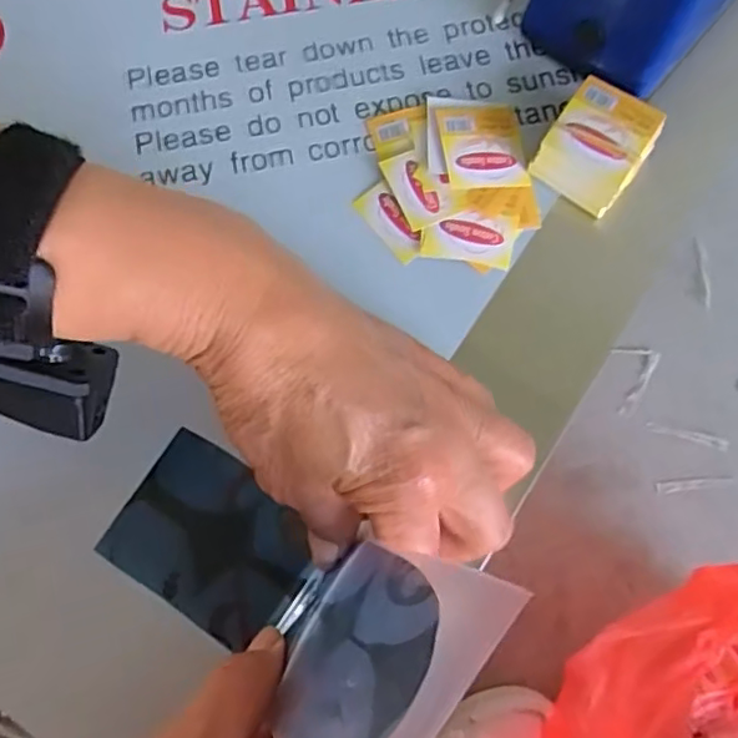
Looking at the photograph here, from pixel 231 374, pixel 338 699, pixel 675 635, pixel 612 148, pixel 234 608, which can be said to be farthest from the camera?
pixel 675 635

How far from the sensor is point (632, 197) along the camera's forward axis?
1.055 feet

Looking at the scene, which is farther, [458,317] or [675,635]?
[675,635]

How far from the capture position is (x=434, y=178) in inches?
12.73

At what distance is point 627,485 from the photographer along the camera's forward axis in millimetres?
745

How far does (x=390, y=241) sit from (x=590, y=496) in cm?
51.3

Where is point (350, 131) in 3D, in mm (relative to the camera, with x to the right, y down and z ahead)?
(-9, -114, 338)

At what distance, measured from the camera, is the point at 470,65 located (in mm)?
348

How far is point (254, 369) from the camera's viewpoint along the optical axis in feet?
0.679

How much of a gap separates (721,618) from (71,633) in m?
0.386

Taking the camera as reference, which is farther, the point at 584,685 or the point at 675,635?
the point at 584,685

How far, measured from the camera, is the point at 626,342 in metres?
0.790

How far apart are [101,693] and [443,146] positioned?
27.1 cm

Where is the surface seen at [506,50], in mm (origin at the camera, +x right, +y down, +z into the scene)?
(68, -158, 350)

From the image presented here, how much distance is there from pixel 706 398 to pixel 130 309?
2.392 ft

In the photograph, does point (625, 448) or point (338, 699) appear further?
point (625, 448)

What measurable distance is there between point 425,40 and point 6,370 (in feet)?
0.826

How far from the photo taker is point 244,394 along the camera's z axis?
0.212 m

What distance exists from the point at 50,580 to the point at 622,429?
0.633m

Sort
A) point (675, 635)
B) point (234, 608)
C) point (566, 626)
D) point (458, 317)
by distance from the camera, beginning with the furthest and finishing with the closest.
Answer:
point (566, 626) → point (675, 635) → point (458, 317) → point (234, 608)

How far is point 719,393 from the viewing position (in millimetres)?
779

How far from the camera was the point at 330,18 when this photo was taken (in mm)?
355

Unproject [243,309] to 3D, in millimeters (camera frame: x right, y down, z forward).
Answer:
(-36, -17, 202)
